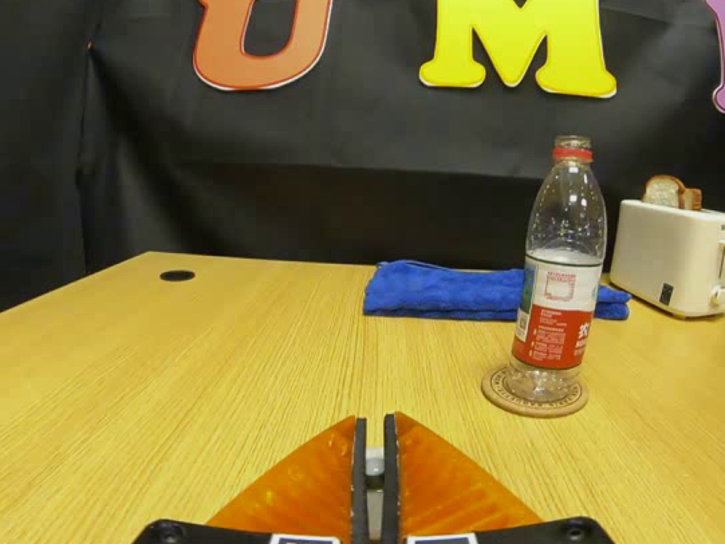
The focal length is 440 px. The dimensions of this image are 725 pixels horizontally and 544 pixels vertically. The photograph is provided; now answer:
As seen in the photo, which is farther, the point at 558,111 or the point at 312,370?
the point at 558,111

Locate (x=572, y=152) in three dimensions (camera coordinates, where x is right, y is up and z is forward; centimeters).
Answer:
(14.5, 9.2, 25.9)

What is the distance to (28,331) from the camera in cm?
34.5

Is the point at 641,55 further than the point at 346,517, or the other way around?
the point at 641,55

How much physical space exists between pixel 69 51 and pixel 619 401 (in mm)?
1110

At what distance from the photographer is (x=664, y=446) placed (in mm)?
218

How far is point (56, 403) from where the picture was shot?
244mm

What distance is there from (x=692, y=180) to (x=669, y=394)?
1.741 ft

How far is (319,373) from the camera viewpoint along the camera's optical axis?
354 millimetres

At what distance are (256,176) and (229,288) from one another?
0.253m

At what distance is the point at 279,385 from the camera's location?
327 mm

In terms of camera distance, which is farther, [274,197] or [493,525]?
[274,197]

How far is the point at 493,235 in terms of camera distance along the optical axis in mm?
674

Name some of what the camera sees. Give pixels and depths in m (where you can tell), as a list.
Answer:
- folded blue towel (452, 288): 0.531 m
- wooden table (63, 399): 0.251 m
- water bottle (563, 265)
- white toaster (677, 257): 0.453 m
- round coaster (534, 399): 0.295 m

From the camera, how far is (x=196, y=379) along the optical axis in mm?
319

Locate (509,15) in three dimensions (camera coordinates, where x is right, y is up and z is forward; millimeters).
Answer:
(250, 494, 575)

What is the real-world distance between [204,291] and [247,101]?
40.1 cm

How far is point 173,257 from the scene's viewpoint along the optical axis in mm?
709
